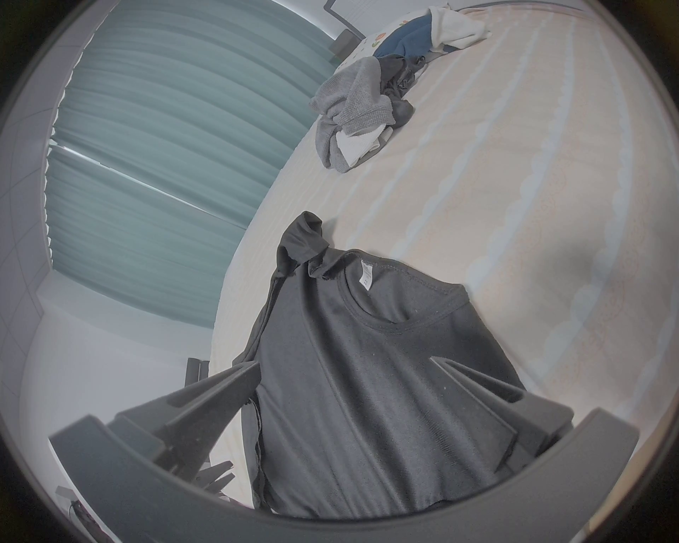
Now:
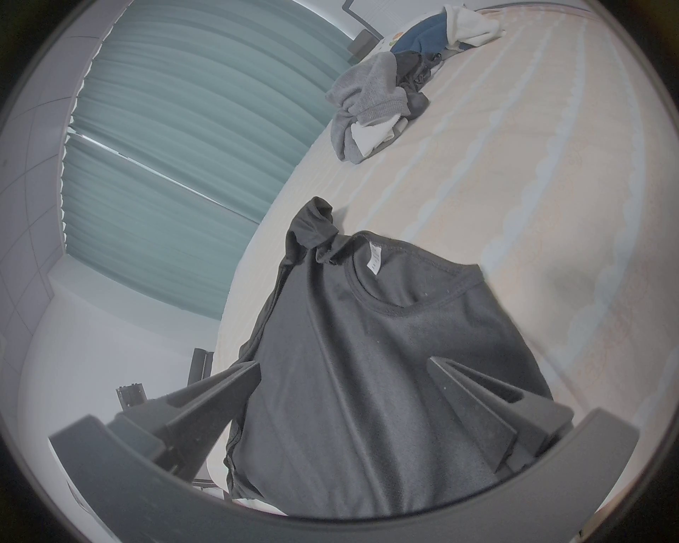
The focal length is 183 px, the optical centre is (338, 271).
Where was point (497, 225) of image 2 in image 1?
[481, 245]
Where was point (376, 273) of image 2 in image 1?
[368, 288]
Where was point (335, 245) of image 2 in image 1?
[326, 259]
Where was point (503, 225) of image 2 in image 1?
[487, 246]
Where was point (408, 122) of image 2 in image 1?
[394, 131]
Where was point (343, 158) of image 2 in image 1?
[328, 166]
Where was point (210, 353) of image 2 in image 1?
[205, 362]
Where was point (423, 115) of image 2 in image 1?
[408, 123]
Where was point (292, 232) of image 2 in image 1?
[283, 247]
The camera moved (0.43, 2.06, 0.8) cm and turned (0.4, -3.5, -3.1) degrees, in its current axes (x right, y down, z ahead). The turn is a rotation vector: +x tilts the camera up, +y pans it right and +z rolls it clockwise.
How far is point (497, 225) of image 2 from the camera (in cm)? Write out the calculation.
Match in image 1: (481, 245)
Lens distortion: too large to triangulate
Depth by eye ~ 10.6 cm
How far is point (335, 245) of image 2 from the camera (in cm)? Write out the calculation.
Match in image 1: (326, 259)
Lens distortion: small
Without the rotation = (326, 259) rotated by (-0.4, 3.5, 3.1) degrees = (338, 260)
Parallax in y = 260 - 245 = 15 px
Pixels from centre = 260 - 271 = -11 px
Depth = (focal length * move down - pixels from centre * move ahead) / parallax = (183 * 2.06 - (-11) * 0.8) / 15 = (376.98 - (-8.8)) / 15 = 385.78 / 15 = 25.7 cm
